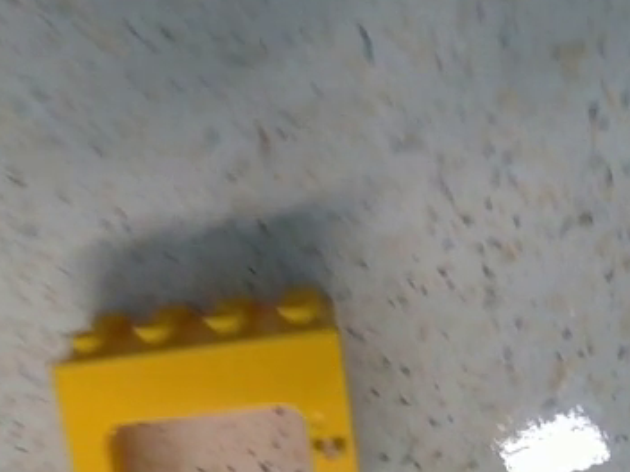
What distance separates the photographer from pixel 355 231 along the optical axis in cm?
17.5

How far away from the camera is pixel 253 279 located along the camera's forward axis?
0.18 meters

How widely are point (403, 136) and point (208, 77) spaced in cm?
4.9

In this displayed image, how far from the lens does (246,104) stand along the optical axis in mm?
172

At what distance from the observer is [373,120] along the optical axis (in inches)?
6.78

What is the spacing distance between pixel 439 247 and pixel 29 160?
10.5 cm

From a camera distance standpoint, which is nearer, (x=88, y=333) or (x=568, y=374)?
(x=88, y=333)

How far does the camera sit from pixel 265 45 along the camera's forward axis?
170mm

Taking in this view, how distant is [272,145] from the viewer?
0.567ft

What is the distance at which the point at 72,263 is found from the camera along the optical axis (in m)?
0.18

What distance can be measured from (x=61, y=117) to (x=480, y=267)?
11.0 centimetres

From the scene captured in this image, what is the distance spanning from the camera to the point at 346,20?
170mm

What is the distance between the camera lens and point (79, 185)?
0.570 feet

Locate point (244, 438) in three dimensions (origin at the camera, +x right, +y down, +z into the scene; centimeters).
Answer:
(-1.9, 5.4, 18.1)

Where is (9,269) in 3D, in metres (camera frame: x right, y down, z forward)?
(-0.080, 0.008, 0.176)

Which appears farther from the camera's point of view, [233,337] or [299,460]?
[299,460]

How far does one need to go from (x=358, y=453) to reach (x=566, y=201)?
0.08m

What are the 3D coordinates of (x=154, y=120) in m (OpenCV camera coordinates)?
(-0.040, -0.028, 0.172)

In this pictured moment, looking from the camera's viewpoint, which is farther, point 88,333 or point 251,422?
point 251,422

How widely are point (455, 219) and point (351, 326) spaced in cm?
3.6

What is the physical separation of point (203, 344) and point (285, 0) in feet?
0.27
